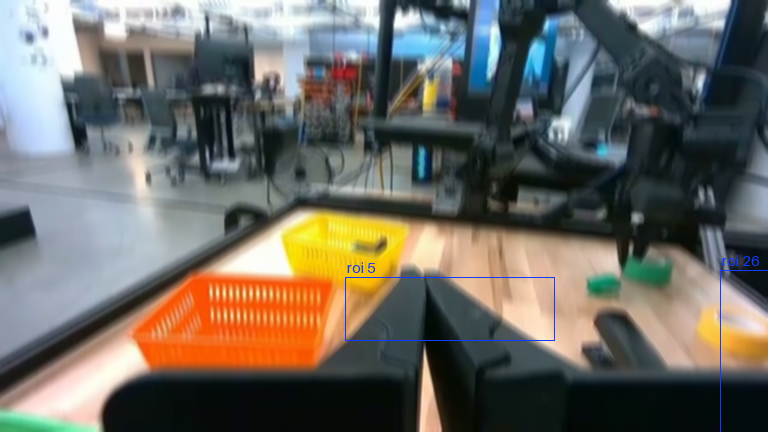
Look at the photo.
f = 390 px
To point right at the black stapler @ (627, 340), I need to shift 0.206 m to the right and 0.165 m down.
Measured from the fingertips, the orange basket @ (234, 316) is 0.365 m away.
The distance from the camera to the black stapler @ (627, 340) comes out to 0.348 m.
